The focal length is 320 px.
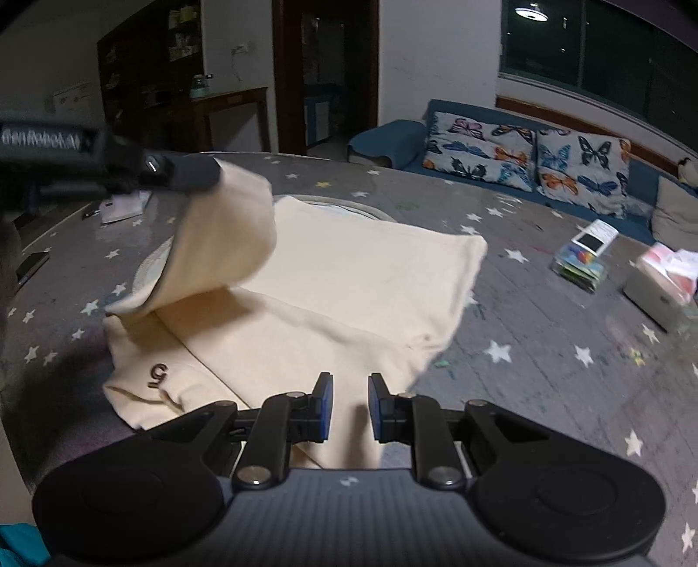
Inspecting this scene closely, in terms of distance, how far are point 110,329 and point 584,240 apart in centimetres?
58.3

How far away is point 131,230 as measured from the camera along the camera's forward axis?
1.392ft

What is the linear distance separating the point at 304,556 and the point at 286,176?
60.1cm

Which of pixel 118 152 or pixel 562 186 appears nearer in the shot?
pixel 118 152

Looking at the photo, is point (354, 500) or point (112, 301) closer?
point (354, 500)

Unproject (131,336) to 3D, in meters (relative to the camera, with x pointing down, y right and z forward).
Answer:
(0.030, -0.188, 0.234)

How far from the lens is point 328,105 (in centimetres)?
320.4

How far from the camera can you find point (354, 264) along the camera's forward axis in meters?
0.328

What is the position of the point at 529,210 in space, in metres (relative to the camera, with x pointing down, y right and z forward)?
(-0.151, 0.299, 0.464)

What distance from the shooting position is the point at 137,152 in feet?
0.310

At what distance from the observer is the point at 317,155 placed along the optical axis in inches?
116.01

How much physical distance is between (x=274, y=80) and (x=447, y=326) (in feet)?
8.728

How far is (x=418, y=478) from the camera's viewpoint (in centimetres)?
5.5

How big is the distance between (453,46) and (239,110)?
1831 millimetres

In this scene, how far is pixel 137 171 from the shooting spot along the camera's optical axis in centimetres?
9.6

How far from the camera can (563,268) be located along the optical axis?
32.0 centimetres

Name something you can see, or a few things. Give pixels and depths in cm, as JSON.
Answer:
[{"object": "round tabletop", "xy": [545, 375], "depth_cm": 22.0}, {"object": "cream garment", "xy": [332, 297], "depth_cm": 28.9}]

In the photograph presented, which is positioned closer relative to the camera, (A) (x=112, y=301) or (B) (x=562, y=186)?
(A) (x=112, y=301)
